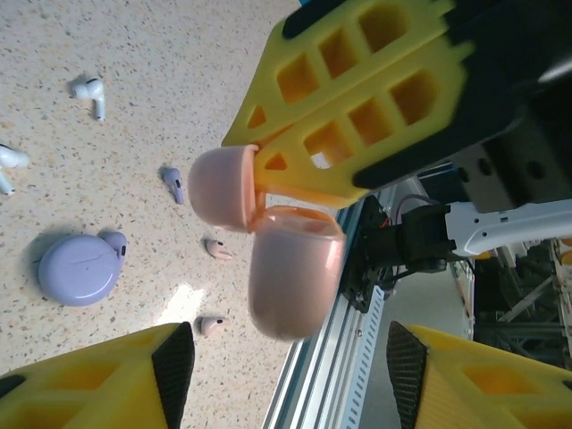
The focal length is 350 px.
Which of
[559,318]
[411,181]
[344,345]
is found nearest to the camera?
[344,345]

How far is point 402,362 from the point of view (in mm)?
84

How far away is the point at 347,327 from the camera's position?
1.578ft

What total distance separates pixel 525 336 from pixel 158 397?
3.837m

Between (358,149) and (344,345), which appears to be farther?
(344,345)

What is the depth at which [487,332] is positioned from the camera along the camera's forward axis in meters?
3.206

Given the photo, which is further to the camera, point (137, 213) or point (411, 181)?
point (411, 181)

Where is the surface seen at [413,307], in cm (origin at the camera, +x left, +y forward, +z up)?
(-24.4, 66.3, -17.9)

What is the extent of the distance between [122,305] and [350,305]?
32.4 cm

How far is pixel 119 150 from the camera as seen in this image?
0.946ft

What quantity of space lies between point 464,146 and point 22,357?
0.882 ft

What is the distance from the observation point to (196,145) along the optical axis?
349 millimetres

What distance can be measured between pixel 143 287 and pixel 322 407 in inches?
10.55

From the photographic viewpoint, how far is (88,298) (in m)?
0.233

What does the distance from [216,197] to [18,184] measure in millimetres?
225

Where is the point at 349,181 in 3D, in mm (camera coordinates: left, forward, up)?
(-16, 87, 8)

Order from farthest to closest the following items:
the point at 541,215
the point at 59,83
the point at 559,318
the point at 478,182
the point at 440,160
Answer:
the point at 559,318 > the point at 541,215 > the point at 59,83 > the point at 478,182 > the point at 440,160

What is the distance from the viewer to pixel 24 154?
0.753 feet

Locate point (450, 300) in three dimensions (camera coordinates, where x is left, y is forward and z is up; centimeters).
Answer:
(-39.4, 82.5, -20.7)

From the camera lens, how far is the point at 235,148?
0.273 ft

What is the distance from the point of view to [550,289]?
3.201 meters

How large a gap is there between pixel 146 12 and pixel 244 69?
0.414 ft

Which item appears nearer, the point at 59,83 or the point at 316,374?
the point at 59,83
